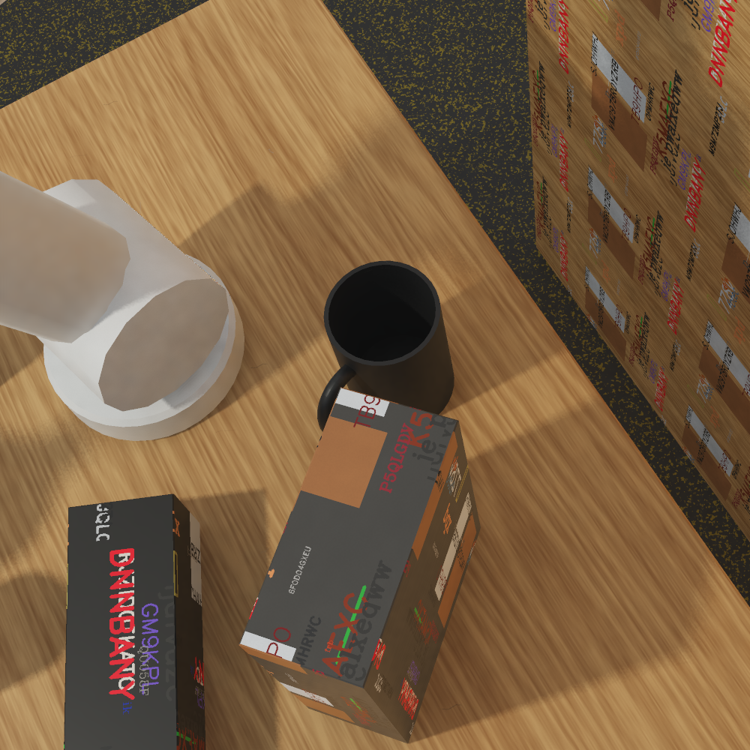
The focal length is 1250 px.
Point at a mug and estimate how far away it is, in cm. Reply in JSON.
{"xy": [387, 330], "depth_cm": 88.7}
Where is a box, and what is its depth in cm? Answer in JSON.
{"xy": [369, 565], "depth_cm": 63.6}
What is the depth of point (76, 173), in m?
1.00
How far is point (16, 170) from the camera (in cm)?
101.1
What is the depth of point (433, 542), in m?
0.69
